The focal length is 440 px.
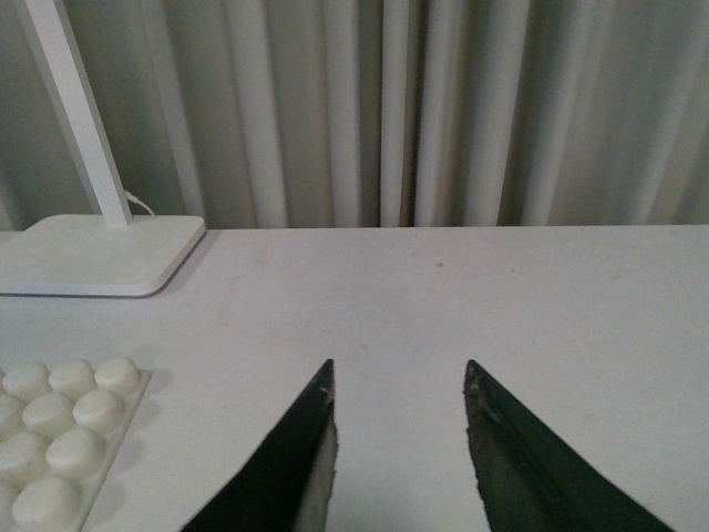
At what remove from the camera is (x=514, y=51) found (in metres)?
0.488

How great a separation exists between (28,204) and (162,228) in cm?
25.8

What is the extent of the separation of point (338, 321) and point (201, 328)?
0.410 ft

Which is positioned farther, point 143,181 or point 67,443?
point 143,181

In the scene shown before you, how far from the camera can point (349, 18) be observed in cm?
48.6

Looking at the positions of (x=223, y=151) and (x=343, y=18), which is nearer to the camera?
(x=343, y=18)

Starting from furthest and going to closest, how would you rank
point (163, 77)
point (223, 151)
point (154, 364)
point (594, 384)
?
point (223, 151) → point (163, 77) → point (154, 364) → point (594, 384)

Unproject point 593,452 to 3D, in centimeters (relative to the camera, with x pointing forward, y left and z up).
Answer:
(27.9, -15.2, -11.6)

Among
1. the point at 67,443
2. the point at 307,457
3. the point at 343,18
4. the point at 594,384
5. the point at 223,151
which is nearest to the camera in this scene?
the point at 307,457

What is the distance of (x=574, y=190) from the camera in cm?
58.8

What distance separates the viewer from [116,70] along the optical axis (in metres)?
0.548

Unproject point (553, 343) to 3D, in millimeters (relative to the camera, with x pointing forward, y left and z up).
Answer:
(370, -167, -60)

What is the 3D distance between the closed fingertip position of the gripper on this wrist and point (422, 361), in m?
0.264

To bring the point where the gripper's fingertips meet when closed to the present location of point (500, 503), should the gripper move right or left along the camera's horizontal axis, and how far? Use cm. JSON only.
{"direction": "right", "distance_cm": 1.9}

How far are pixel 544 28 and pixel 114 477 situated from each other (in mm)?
592

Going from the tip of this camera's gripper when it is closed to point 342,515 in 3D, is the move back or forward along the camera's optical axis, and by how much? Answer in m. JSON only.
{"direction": "forward", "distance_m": 0.148}

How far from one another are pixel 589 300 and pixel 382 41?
0.367 metres

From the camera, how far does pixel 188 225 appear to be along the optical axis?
547 mm

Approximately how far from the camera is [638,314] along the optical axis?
401 mm

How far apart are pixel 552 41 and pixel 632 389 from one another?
39.2 centimetres

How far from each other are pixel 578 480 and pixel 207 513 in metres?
0.053

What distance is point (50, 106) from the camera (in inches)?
22.08

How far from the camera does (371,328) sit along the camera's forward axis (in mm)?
394

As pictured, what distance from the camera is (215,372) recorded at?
35.0cm

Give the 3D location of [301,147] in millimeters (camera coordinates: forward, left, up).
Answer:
(587, 71, 164)

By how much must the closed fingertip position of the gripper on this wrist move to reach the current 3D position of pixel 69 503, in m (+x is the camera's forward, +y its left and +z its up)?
(0.142, 0.166, -0.106)

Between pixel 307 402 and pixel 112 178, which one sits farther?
pixel 112 178
